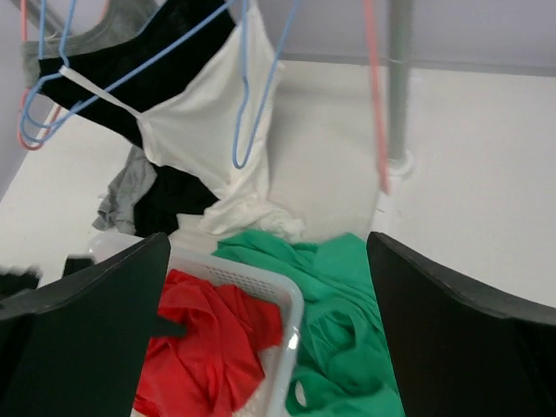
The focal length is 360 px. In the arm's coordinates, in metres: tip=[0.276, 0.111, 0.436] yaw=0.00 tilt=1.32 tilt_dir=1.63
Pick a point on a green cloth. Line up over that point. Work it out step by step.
Green cloth: pixel (344, 370)
Spot straight below the gripper: (332, 327)
Gap right in the picture ≈ 0.012 m
Gap up in the picture ≈ -0.051 m
Picture right, in the arm's axes = (cos(yaw), sin(yaw)) = (cos(0.00), sin(0.00)) = (1.000, 0.000)
Picture up, in the arm's axes = (-sin(yaw), cos(yaw)) = (0.000, 1.000)
Move = gap right × picture right + gap up × picture up = 0.012 × (1.000, 0.000) + (-0.051) × (0.000, 1.000) = (0.012, -0.051) m
Goal = tip + move = (0.276, 0.111) + (0.012, -0.051) = (0.288, 0.060) m
Distance to move = √(0.012² + (-0.051)²) = 0.052 m
Lined up to begin with (within 0.02 m)? 0.052 ≥ 0.02, so no
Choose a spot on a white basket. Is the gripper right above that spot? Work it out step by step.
White basket: pixel (273, 287)
Spot straight below the gripper: (332, 327)
Gap right in the picture ≈ -0.072 m
Gap up in the picture ≈ 0.050 m
Picture right, in the arm's axes = (cos(yaw), sin(yaw)) = (cos(0.00), sin(0.00)) = (1.000, 0.000)
Picture up, in the arm's axes = (-sin(yaw), cos(yaw)) = (0.000, 1.000)
Move = gap right × picture right + gap up × picture up = -0.072 × (1.000, 0.000) + 0.050 × (0.000, 1.000) = (-0.072, 0.050) m
Goal = tip + move = (0.276, 0.111) + (-0.072, 0.050) = (0.204, 0.161) m
Distance to move = √((-0.072)² + 0.050²) = 0.088 m
Lined up (within 0.02 m)? 0.088 ≥ 0.02, so no
